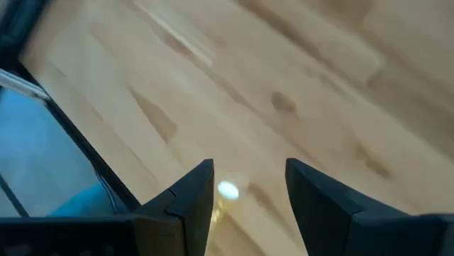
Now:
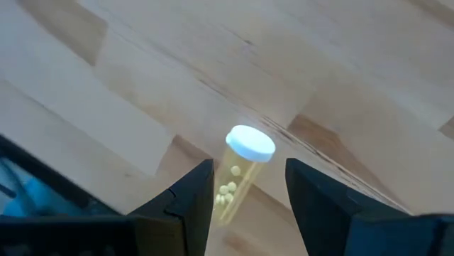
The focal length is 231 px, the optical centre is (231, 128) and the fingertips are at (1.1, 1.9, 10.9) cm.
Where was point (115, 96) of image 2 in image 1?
[173, 159]
